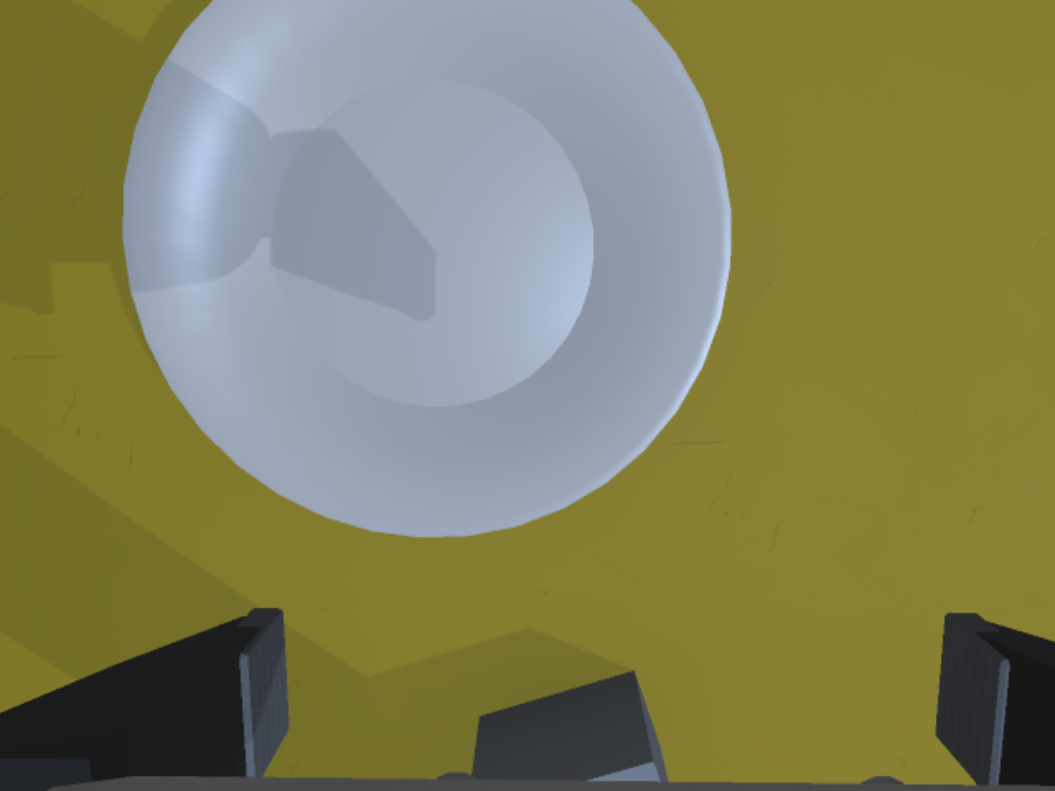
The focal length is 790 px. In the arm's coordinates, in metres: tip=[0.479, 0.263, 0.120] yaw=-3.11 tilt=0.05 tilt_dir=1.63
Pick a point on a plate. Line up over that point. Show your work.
Plate: at (427, 249)
Going straight down, the gripper lands at: (577, 461)
Error right in the image ≈ -0.044 m
Error up in the image ≈ 0.061 m
Image right, in the arm's axes = (cos(yaw), sin(yaw)) = (cos(-3.11), sin(-3.11)) = (-1.000, -0.032)
Image up, in the arm's axes = (-sin(yaw), cos(yaw)) = (0.032, -1.000)
Move = error right × image right + error up × image up = -0.044 × (-1.000, -0.032) + 0.061 × (0.032, -1.000) = (0.046, -0.060) m
Goal = tip + move = (0.479, 0.263) + (0.046, -0.060) = (0.525, 0.203) m
Distance to move = √(0.046² + (-0.060)²) = 0.076 m
Lined up before moving (within 0.02 m)? 0.076 ≥ 0.02, so no
